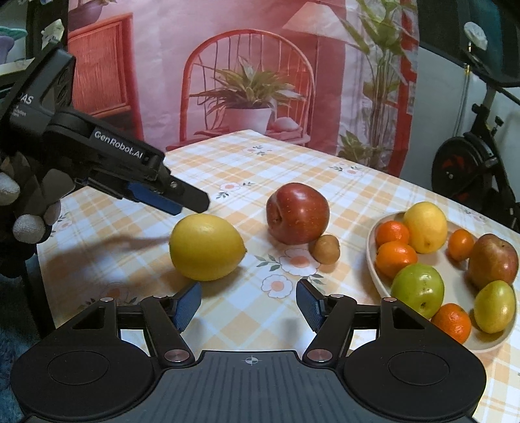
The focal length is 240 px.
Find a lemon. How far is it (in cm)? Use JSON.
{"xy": [206, 246], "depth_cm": 18.1}
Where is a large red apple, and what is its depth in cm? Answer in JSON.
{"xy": [298, 212], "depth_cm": 21.0}
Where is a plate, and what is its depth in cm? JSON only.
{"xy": [452, 269], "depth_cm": 19.4}
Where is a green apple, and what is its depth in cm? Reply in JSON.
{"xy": [418, 285], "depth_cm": 13.8}
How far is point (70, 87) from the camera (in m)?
0.140
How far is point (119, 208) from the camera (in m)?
0.313
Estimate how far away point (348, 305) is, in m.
0.085
